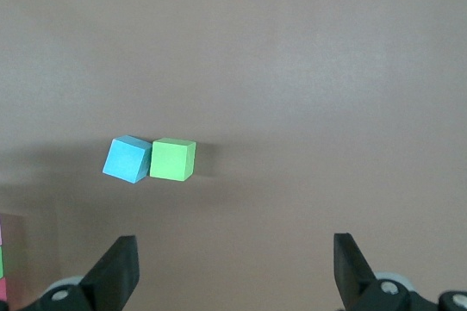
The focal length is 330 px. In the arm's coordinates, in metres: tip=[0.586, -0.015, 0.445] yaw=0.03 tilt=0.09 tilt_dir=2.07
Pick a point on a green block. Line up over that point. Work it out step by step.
Green block: at (171, 159)
Going straight down, the gripper lands at: (261, 141)
Error right in the image ≈ -0.148 m
Error up in the image ≈ -0.023 m
Image right, in the arm's axes = (cos(yaw), sin(yaw)) = (cos(0.03), sin(0.03)) = (1.000, 0.030)
Image up, in the arm's axes = (-sin(yaw), cos(yaw)) = (-0.030, 1.000)
Move = error right · image right + error up · image up = -0.148 · (1.000, 0.030) + (-0.023) · (-0.030, 1.000) = (-0.147, -0.027) m
Goal = tip + move = (0.586, -0.015) + (-0.147, -0.027) = (0.439, -0.042) m
Distance to move = √((-0.147)² + (-0.027)²) = 0.149 m
Lined up already (within 0.02 m)? 0.149 ≥ 0.02, so no
